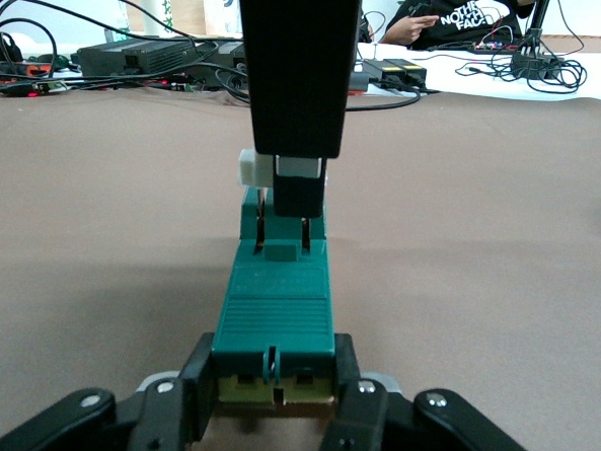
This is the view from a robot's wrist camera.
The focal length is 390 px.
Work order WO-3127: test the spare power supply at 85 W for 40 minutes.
Prompt: Give me the range from the camera to the spot @ (276, 313).
Response: 14.8 cm

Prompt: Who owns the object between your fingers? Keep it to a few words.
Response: Can't tell from the photo

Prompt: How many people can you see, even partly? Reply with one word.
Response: One

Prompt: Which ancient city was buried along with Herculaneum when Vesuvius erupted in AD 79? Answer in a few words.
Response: The city of Pompeii

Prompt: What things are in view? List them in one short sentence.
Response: I can see a teal and black part between my black gripper fingers, a brown surface, cables, dark electronic boxes and part of a person in a black top.

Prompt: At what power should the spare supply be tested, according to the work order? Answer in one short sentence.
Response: The spare supply should be tested at 85 W.

